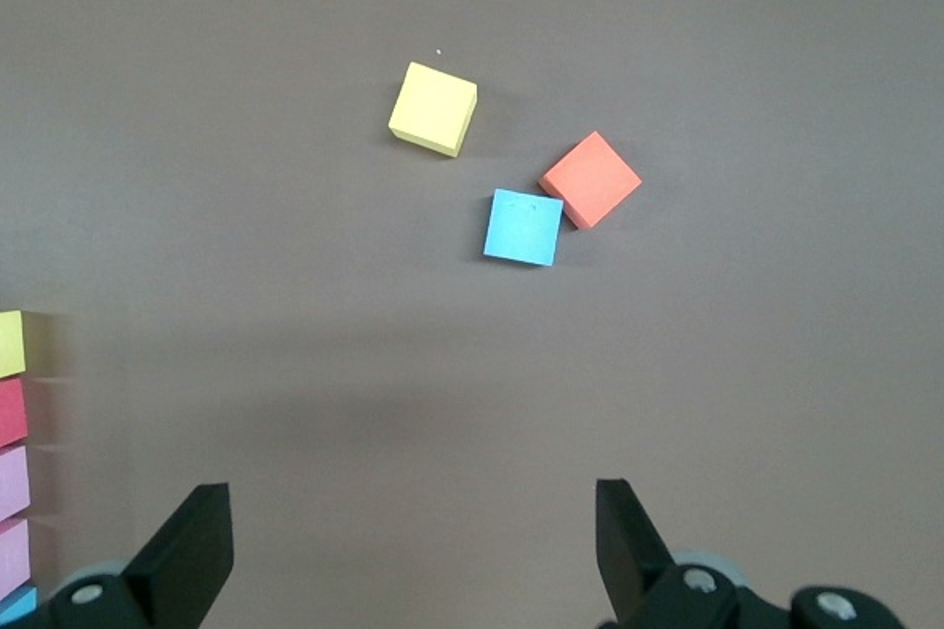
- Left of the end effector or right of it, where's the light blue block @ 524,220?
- Right
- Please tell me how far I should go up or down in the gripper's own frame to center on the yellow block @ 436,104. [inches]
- Up by 6.2 inches
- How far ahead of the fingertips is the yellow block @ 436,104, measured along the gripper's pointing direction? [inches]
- 15.7 inches
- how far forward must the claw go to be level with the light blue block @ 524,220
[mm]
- 389 millimetres
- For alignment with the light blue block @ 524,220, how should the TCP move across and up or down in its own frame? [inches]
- Right by 2.9 inches / up by 2.2 inches
